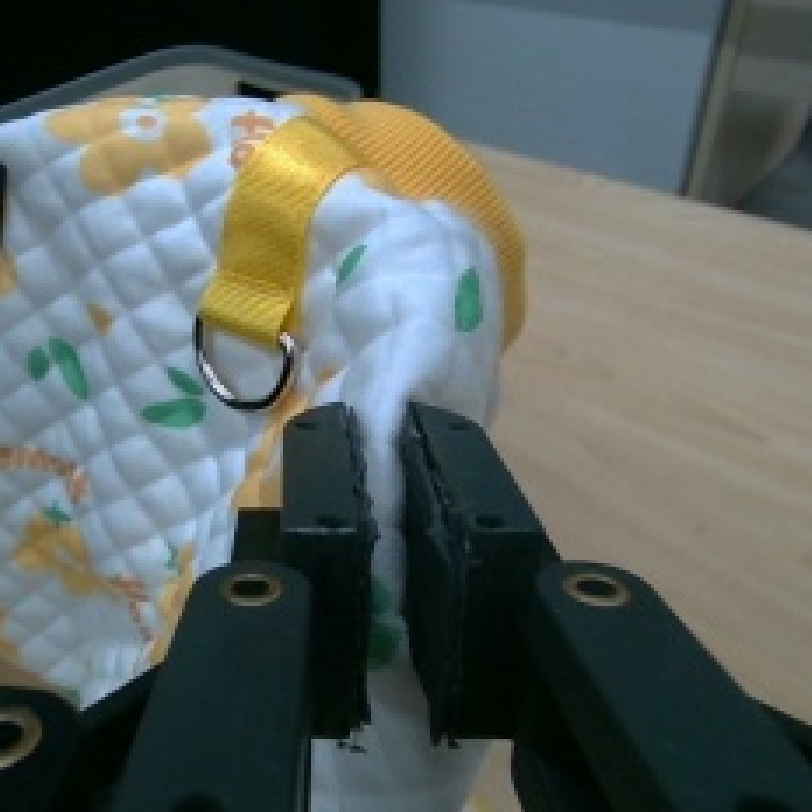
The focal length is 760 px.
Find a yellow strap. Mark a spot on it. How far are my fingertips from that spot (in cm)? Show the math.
Where the fingertips would meet: at (369, 478), depth ≈ 11.2 cm
Yellow strap: at (302, 159), depth ≈ 13.4 cm
Forward = object depth - fingertip depth = 13.4 - 11.2 = 2.2 cm
Right of the fingertips ≈ -1.0 cm
Down from the fingertips ≈ -5.5 cm
Distance = sqrt(forward^2 + right^2 + down^2) = sqrt(2.2^2 + (-1.0)^2 + (-5.5)^2) = 6.0 cm
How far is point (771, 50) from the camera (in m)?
1.20
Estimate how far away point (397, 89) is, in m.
1.60
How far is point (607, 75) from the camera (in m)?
1.34
